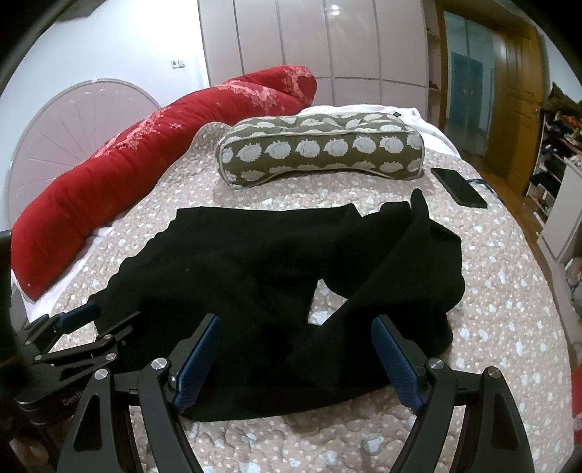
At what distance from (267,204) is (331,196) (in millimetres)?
106

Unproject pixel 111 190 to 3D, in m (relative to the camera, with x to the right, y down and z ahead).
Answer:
(-0.419, -0.156, 0.377)

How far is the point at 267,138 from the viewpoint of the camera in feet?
1.16

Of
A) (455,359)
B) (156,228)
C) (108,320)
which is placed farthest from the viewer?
(156,228)

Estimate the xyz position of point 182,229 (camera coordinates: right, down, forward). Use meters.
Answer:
(-0.170, -0.045, 0.318)

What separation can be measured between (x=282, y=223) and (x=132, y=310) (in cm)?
21.0

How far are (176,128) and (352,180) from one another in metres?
0.47

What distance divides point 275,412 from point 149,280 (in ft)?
0.61

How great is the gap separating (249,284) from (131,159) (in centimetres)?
47.7

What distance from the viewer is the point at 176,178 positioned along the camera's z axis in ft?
1.60

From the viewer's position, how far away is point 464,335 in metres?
0.16

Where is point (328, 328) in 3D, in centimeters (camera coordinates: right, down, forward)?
(2.5, 4.8, 14.7)

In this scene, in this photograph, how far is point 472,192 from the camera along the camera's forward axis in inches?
13.11

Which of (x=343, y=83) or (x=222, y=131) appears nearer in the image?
(x=222, y=131)

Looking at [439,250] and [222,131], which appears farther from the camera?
[222,131]

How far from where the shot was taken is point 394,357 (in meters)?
0.08

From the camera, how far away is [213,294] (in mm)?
188

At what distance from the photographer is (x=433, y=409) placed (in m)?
0.05

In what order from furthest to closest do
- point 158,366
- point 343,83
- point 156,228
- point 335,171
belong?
point 343,83 > point 335,171 > point 156,228 > point 158,366

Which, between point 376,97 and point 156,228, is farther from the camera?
point 376,97

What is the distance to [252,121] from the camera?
0.43 m

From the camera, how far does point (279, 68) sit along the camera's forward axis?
89.4 centimetres

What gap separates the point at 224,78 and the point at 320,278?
2.46 meters
